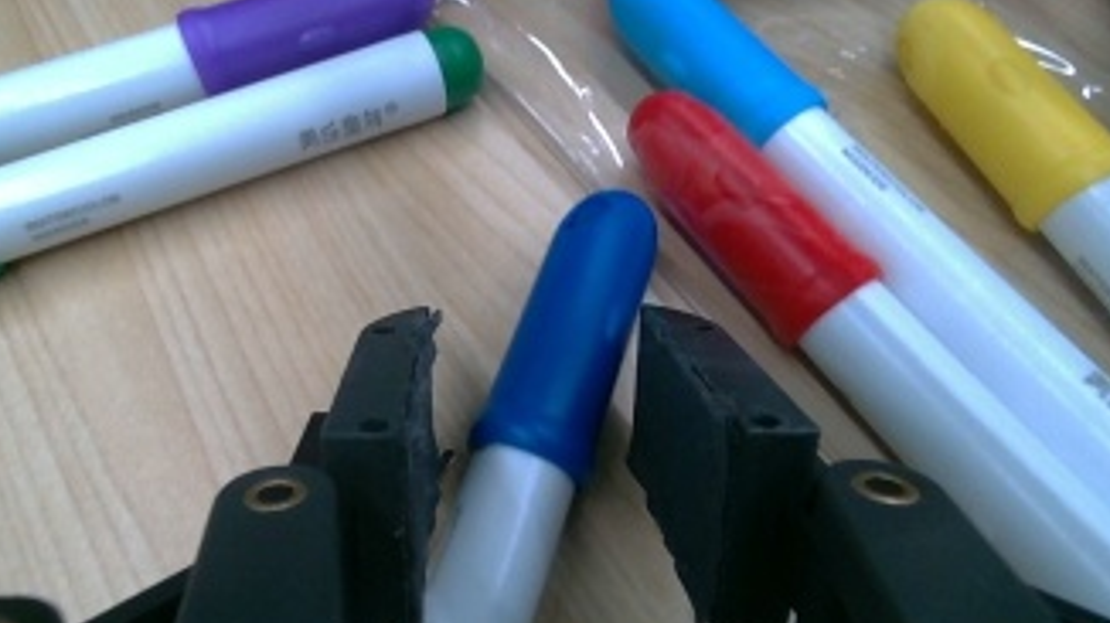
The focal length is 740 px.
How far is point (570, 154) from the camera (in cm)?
13.6
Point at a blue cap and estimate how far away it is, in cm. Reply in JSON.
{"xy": [549, 396], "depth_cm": 8.6}
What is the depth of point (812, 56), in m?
0.15
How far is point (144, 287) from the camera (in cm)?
12.3
